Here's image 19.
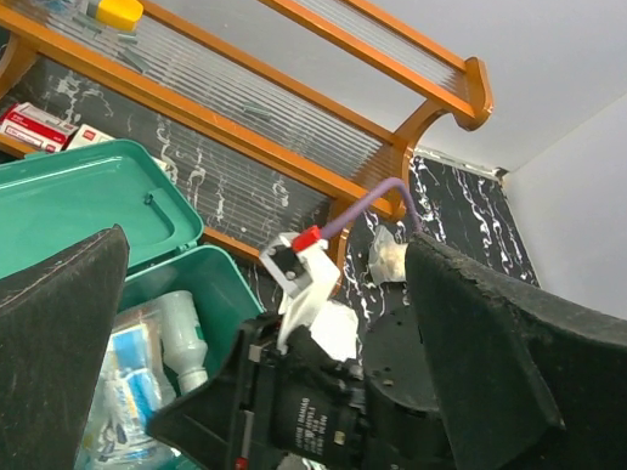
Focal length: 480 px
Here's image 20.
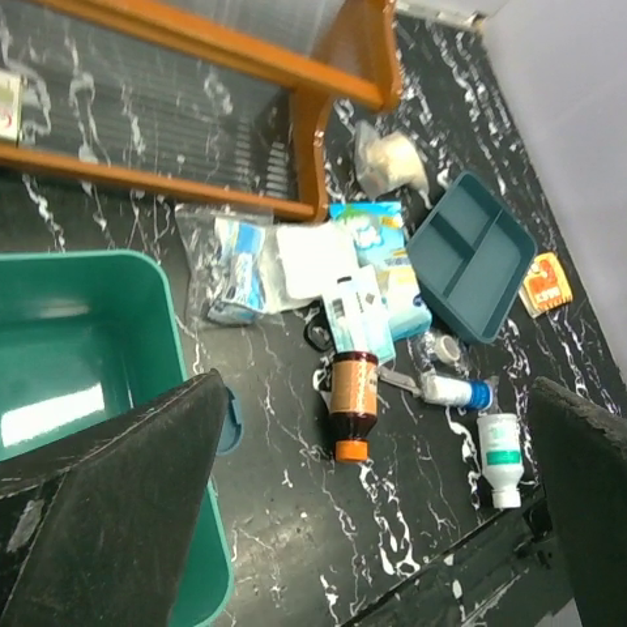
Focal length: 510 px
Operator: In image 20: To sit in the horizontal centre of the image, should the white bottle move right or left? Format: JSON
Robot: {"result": "left"}
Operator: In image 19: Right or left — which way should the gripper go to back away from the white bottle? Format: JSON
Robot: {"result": "right"}
